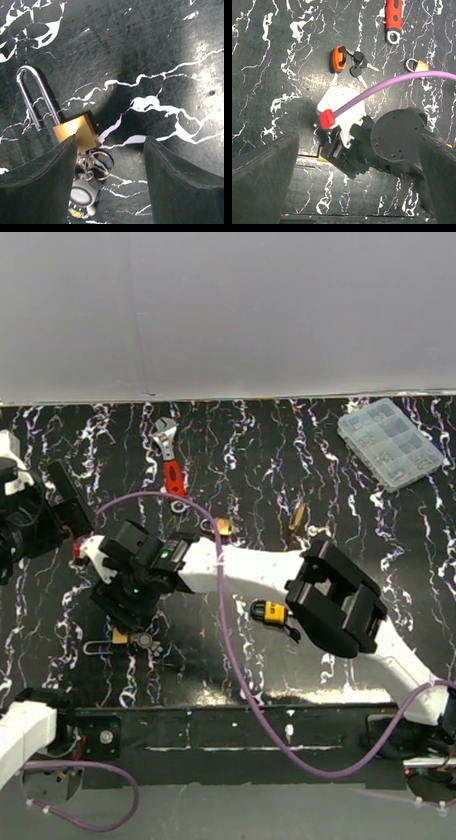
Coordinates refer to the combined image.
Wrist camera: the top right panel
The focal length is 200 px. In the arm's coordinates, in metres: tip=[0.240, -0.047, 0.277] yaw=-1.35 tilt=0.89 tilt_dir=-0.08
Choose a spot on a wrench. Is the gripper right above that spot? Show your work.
Wrench: pixel (393, 16)
Spot straight below the gripper: (332, 127)
Error right in the picture: about 0.172 m
Error up in the picture: about 0.219 m
Picture right, in the arm's axes = (cos(yaw), sin(yaw)) = (cos(-1.35), sin(-1.35)) = (0.219, -0.976)
Picture up, in the arm's axes = (-sin(yaw), cos(yaw)) = (0.976, 0.219)
Move = error right * picture right + error up * picture up = 0.172 * (0.219, -0.976) + 0.219 * (0.976, 0.219) = (0.251, -0.120) m
Target = tip + move = (0.240, -0.047) + (0.251, -0.120) = (0.491, -0.167) m
Length of the move = sqrt(0.251^2 + (-0.120)^2) = 0.278 m
Lined up (within 0.02 m)? 0.278 >= 0.02, so no
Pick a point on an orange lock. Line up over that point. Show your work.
Orange lock: pixel (339, 59)
Spot straight below the gripper: (332, 127)
Error right in the picture: about 0.044 m
Error up in the picture: about 0.109 m
Picture right, in the arm's axes = (cos(yaw), sin(yaw)) = (cos(-1.35), sin(-1.35)) = (0.219, -0.976)
Picture up, in the arm's axes = (-sin(yaw), cos(yaw)) = (0.976, 0.219)
Move = error right * picture right + error up * picture up = 0.044 * (0.219, -0.976) + 0.109 * (0.976, 0.219) = (0.116, -0.019) m
Target = tip + move = (0.240, -0.047) + (0.116, -0.019) = (0.356, -0.066) m
Length of the move = sqrt(0.116^2 + (-0.019)^2) = 0.118 m
Lined up to begin with (within 0.02 m)? 0.118 >= 0.02, so no
